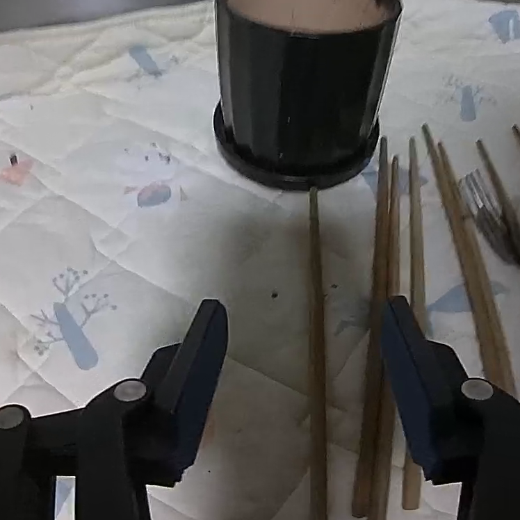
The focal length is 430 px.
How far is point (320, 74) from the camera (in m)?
0.205
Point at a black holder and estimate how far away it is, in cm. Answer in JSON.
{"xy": [303, 66], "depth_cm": 20.0}
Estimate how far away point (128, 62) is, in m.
0.322
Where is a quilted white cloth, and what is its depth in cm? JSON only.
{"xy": [60, 210], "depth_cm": 24.3}
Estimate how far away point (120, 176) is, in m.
0.263
